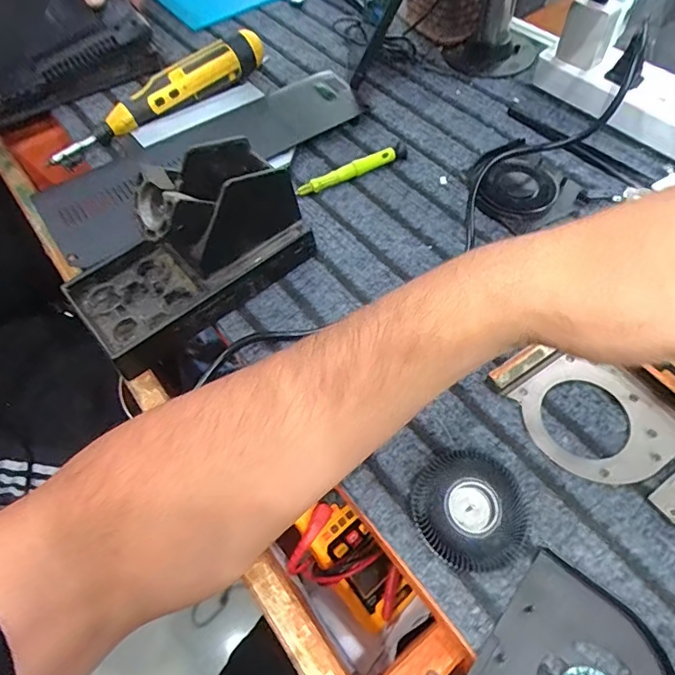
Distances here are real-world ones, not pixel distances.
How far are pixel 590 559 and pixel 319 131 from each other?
1.240ft

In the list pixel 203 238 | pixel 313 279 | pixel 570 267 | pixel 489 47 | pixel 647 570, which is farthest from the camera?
pixel 489 47

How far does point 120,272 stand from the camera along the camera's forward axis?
346mm

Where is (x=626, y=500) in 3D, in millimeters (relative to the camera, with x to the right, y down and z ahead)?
(155, 88, 264)

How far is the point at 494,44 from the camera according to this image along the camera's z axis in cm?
49.2

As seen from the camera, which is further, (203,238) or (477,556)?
(203,238)

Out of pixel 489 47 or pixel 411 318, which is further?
pixel 489 47

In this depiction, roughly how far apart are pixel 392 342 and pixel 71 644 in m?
0.19

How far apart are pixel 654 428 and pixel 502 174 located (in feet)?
0.71

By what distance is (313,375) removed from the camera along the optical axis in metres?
0.20

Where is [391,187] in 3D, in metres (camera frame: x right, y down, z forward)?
(0.044, -0.123, 0.405)

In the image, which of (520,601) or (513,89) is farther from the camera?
(513,89)

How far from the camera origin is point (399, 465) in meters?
0.28

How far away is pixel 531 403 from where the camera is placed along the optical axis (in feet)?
0.97

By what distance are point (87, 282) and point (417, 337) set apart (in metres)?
0.25

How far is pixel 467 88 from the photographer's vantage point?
0.48m

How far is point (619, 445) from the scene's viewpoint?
0.923 ft

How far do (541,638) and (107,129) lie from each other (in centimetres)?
49.4

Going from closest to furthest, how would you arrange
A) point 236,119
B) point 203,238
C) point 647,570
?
point 647,570
point 203,238
point 236,119

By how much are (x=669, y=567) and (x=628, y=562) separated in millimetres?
19

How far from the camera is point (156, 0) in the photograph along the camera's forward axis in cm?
57.3

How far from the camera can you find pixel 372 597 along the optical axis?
0.35 m

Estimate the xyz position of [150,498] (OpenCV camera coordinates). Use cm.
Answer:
(-7.8, 6.7, 20.5)
